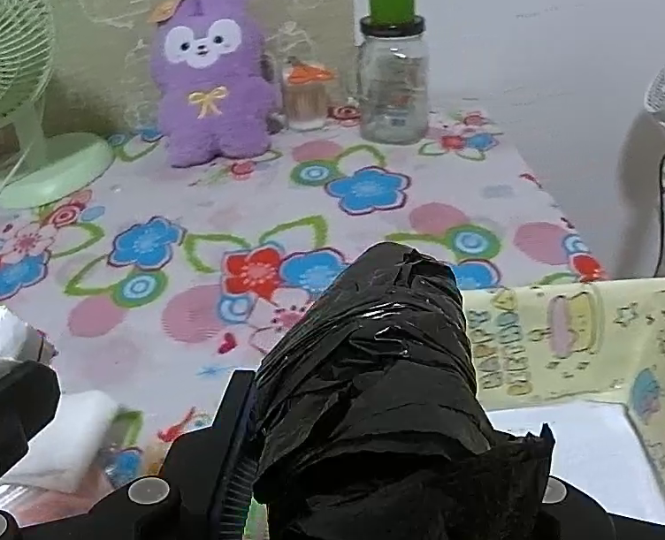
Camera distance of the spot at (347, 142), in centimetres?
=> 62.5 centimetres
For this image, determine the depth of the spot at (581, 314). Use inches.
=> 10.3 inches
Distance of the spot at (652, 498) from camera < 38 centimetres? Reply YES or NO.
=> YES
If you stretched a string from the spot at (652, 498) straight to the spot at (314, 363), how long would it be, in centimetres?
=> 26.4 centimetres
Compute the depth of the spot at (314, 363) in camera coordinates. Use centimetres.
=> 9.0 centimetres
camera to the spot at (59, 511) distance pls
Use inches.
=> 10.1 inches
